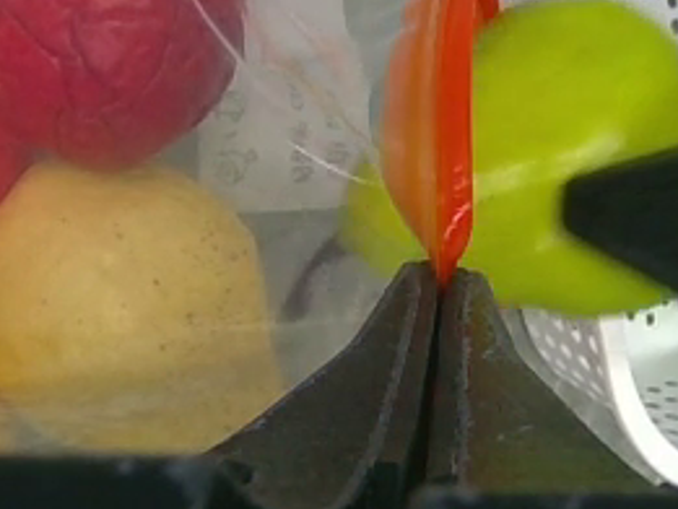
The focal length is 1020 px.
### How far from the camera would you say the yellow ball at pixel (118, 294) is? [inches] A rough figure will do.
10 in.

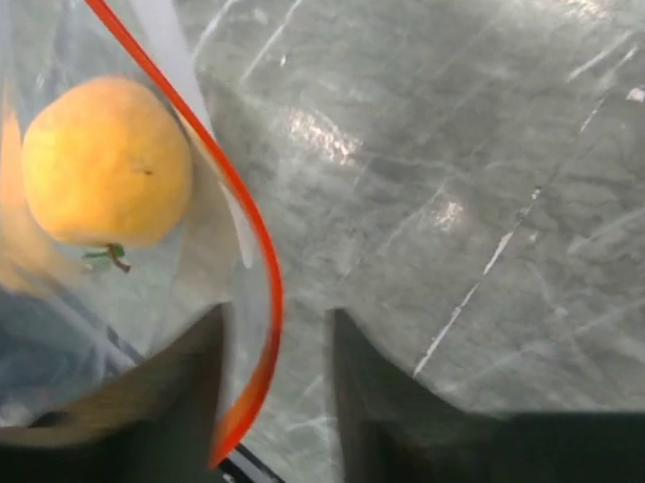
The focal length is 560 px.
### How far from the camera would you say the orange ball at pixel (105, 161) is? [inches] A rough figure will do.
9 in.

